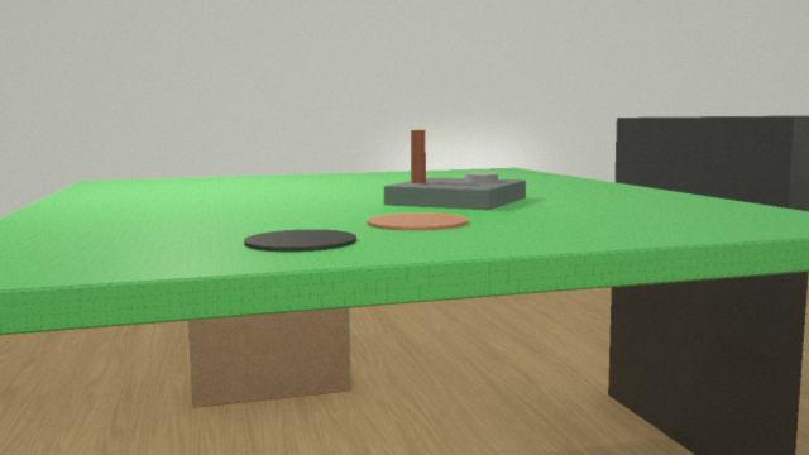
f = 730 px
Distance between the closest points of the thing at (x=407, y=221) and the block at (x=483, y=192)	74 mm
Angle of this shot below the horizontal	8°
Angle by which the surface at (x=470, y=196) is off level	90°
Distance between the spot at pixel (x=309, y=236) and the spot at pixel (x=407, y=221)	124 mm
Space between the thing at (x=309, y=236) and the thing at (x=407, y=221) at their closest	49 mm
